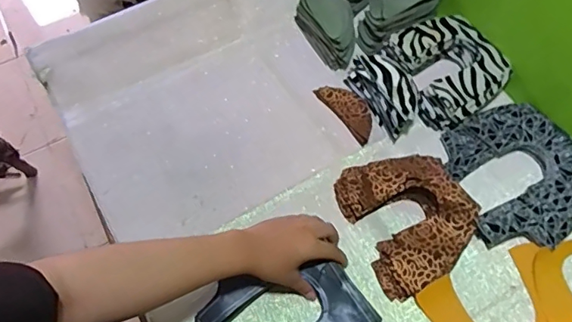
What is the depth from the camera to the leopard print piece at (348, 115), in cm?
73.4
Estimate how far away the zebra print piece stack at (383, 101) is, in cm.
71.4
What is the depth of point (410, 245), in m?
0.612
